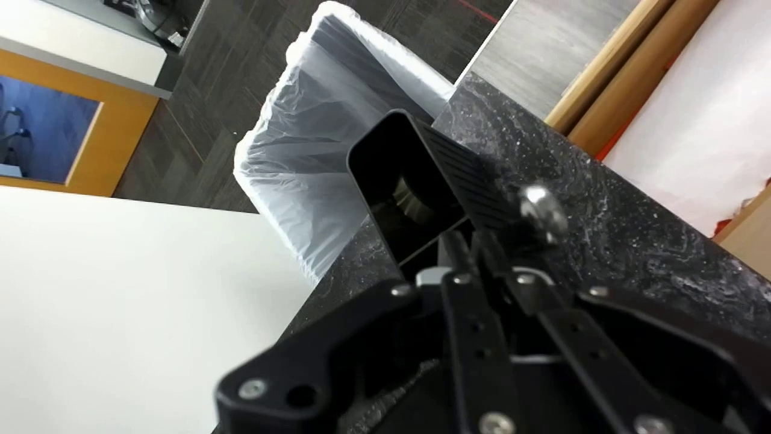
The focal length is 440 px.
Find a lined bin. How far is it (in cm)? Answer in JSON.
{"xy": [293, 141], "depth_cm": 85.4}
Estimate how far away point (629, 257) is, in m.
0.310
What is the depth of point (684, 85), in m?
0.416
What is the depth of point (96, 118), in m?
2.434
